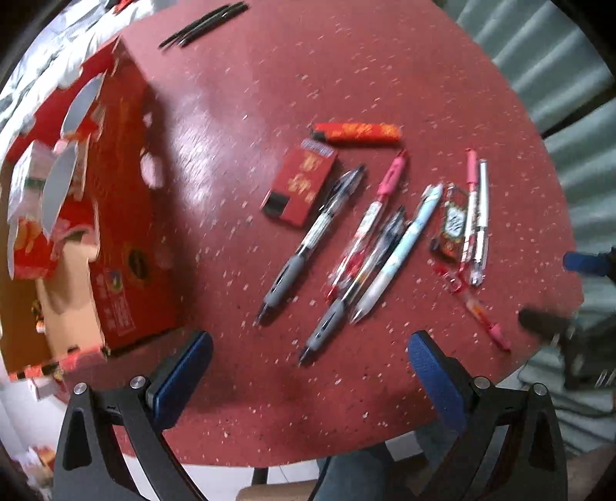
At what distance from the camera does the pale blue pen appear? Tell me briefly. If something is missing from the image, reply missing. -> Estimated at 17 centimeters.
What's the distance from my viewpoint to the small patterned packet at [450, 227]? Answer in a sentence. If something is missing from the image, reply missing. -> The depth is 18 centimeters.
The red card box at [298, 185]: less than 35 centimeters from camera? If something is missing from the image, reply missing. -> Yes
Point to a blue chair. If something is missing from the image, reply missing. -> missing
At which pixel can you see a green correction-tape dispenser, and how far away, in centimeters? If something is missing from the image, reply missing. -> missing
